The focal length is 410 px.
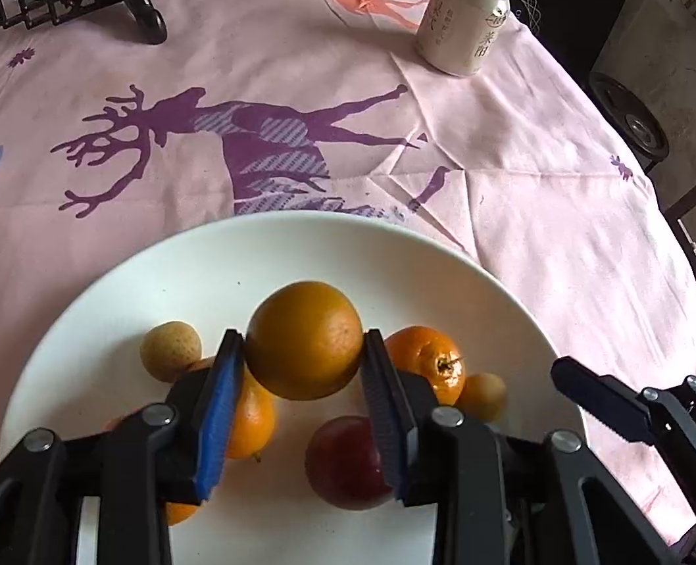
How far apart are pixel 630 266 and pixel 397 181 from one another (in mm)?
201

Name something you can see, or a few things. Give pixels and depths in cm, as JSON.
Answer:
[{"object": "white plate", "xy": [432, 267], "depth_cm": 18.5}, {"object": "drink can", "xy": [462, 20], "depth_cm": 25.8}, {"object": "pink tablecloth", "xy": [235, 83], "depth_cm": 24.5}]

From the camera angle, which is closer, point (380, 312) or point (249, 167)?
point (380, 312)

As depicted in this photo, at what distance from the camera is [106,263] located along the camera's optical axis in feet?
0.560

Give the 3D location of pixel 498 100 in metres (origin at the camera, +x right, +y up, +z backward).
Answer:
(0.130, 0.147, -0.298)

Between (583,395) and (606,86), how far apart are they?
132.2 cm

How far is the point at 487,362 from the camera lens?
0.613ft

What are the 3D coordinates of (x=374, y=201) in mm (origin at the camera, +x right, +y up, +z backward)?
(15, 44, -219)

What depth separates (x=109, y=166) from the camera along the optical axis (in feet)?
0.634

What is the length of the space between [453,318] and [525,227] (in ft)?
0.332

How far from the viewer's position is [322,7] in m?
0.312

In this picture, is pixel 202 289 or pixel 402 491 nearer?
pixel 402 491

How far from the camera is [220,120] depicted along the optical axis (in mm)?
226

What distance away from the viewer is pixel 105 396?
0.141 meters

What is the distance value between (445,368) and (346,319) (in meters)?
0.063

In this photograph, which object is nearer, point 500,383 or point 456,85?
point 500,383

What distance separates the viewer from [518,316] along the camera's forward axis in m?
0.182

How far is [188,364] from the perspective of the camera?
14.5 cm
